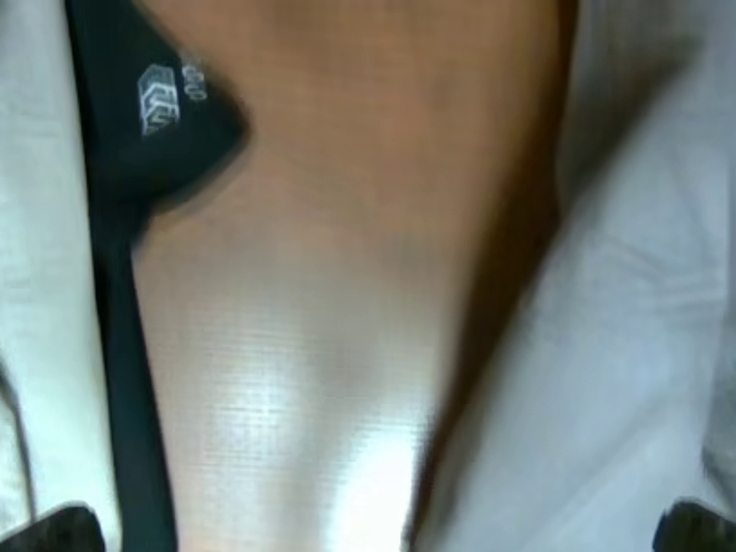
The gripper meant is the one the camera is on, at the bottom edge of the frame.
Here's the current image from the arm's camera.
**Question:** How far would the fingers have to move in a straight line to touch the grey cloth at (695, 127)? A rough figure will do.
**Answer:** 22 cm, roughly.

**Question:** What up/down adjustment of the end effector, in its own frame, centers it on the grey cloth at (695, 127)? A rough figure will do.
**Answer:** Go 4 cm up.

